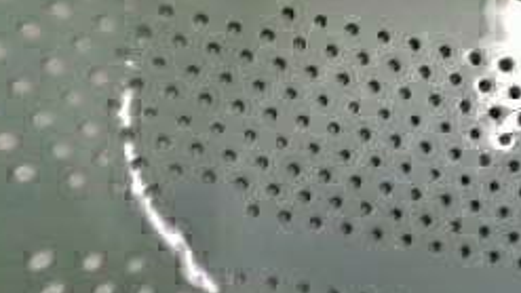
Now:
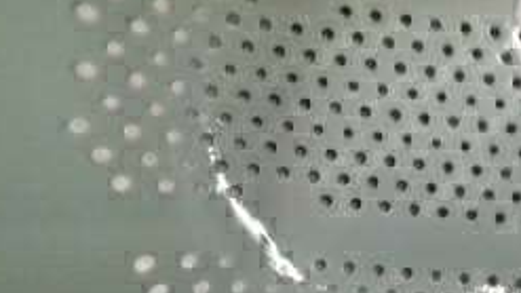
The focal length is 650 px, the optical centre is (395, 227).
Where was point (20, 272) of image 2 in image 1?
out of view
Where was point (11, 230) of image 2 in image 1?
out of view
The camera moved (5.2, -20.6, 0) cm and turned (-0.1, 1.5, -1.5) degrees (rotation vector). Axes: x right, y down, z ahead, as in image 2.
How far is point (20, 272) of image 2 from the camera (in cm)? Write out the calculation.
Match in image 1: out of view, so can't triangulate
Depth ~ 19.7 cm
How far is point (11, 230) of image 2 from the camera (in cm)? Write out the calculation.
Match in image 1: out of view, so can't triangulate
Depth ~ 19.7 cm
